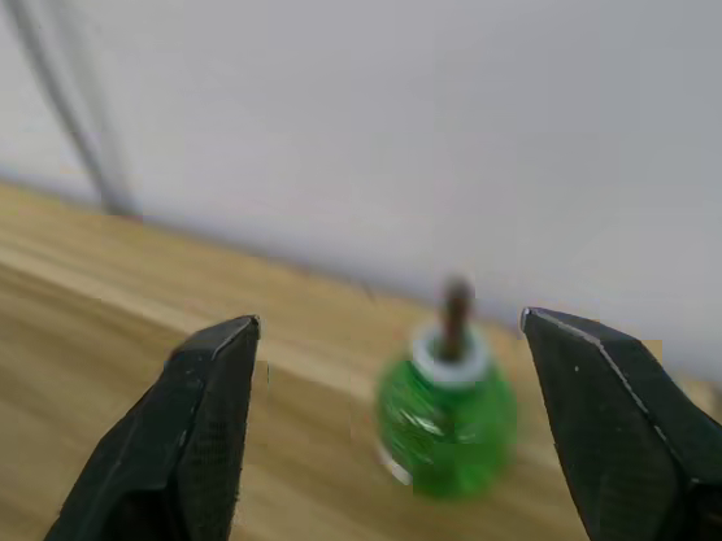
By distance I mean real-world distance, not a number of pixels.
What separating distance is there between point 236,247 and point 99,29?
0.384 ft

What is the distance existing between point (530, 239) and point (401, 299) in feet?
0.20

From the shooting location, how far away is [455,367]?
0.14m

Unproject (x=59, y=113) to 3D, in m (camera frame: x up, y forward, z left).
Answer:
(0.083, 0.262, 0.159)

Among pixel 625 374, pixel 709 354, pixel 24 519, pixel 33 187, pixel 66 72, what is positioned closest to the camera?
pixel 625 374

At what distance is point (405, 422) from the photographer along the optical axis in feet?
0.49

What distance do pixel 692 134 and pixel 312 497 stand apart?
159 mm

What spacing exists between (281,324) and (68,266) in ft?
0.39

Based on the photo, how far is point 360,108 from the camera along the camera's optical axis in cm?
19.0

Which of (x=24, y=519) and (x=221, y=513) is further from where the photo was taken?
(x=24, y=519)

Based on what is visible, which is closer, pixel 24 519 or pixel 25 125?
pixel 24 519

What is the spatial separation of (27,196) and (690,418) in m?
0.34

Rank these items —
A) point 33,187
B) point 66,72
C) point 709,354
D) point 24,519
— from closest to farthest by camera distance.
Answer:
point 24,519, point 709,354, point 66,72, point 33,187

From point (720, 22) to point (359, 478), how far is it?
0.16 meters

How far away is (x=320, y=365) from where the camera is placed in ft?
0.65

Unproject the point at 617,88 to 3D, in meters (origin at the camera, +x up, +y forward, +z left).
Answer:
(0.053, 0.150, -0.075)

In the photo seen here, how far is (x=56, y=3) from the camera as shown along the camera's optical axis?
216mm

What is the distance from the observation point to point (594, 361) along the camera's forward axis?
78 mm

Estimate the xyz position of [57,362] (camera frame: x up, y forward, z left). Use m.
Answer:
(-0.038, 0.203, 0.124)

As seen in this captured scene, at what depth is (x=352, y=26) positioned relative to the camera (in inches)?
6.71

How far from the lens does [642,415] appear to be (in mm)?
66

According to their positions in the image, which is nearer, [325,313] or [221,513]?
[221,513]

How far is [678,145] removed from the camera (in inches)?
6.03
